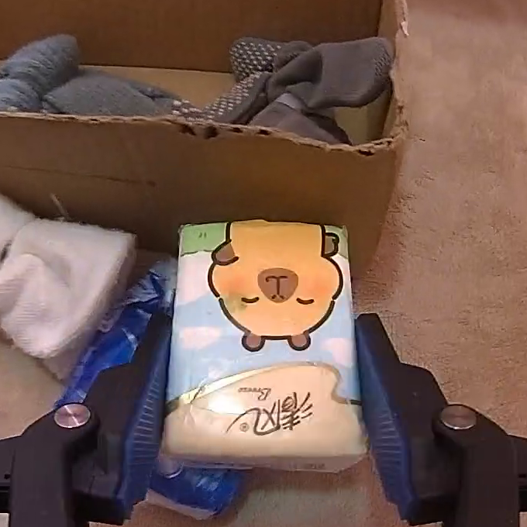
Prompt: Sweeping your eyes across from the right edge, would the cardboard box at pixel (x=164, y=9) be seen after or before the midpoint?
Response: After

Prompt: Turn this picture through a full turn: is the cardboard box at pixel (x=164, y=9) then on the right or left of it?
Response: Left

